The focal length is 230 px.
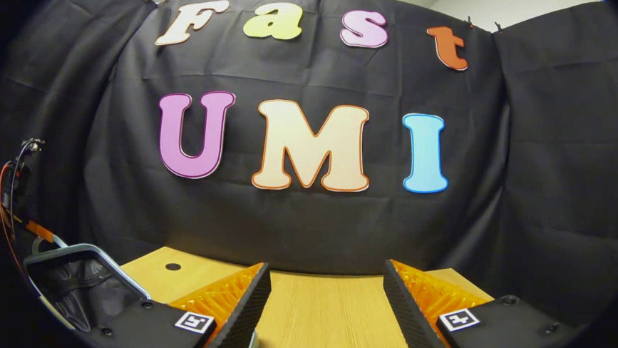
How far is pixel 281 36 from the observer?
70.1 cm

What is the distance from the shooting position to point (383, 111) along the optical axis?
2.358 feet

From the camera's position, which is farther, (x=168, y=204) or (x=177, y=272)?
(x=168, y=204)

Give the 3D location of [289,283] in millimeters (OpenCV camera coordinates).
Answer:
(-69, 389, 635)

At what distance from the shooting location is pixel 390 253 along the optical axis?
2.348ft

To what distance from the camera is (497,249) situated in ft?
2.409

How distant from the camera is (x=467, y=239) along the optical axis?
0.756m

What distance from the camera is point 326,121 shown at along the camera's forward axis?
0.704m

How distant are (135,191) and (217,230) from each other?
1.255 feet

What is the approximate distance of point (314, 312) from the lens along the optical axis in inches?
19.06

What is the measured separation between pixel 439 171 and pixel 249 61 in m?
0.809

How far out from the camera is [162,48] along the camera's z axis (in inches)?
25.89

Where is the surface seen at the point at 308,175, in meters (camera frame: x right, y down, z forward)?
(-0.002, 0.004, 0.694)

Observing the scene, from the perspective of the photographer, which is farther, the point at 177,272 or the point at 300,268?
the point at 300,268

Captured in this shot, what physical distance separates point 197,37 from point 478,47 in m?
1.300

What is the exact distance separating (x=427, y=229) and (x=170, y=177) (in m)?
0.929

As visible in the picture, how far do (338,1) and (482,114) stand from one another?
84.2 cm

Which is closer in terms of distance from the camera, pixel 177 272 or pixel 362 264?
pixel 177 272

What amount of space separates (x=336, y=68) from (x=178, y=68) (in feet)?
1.959

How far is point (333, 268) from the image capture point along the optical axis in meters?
0.714

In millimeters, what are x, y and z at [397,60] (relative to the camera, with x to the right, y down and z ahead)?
(331, -494, 718)
